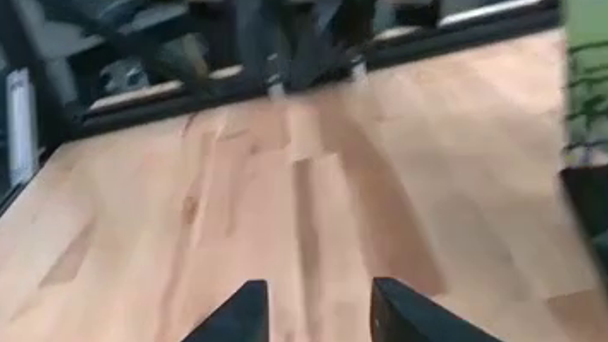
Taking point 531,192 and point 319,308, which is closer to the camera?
point 319,308

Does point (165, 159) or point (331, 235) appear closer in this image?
point (331, 235)

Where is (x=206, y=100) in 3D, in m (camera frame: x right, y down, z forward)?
(-0.131, -0.094, 0.742)

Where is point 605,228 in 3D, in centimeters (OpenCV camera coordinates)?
(17.3, 3.3, 32.5)

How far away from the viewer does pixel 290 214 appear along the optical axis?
44.5 centimetres

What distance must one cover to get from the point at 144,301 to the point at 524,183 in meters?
0.287

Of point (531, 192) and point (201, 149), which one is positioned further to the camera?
point (201, 149)

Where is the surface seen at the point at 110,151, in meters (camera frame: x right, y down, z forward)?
(-0.235, -0.024, 0.664)

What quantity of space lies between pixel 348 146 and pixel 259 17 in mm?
203

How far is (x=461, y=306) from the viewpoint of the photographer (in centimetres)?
31.5

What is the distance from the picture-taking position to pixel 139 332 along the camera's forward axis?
13.74 inches

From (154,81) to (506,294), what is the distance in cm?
65.8

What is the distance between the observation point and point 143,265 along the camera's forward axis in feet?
1.371

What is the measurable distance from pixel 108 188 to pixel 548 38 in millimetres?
538

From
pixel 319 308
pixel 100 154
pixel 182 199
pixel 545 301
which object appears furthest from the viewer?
pixel 100 154

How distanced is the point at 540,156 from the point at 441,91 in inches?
7.28

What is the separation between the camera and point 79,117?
0.759m

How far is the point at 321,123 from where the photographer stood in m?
0.596

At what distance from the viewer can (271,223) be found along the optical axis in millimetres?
438

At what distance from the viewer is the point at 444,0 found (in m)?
0.348

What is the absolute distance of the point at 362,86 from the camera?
2.233ft

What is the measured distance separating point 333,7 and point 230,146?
0.283 meters

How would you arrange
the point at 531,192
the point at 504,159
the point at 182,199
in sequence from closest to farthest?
the point at 531,192 → the point at 504,159 → the point at 182,199
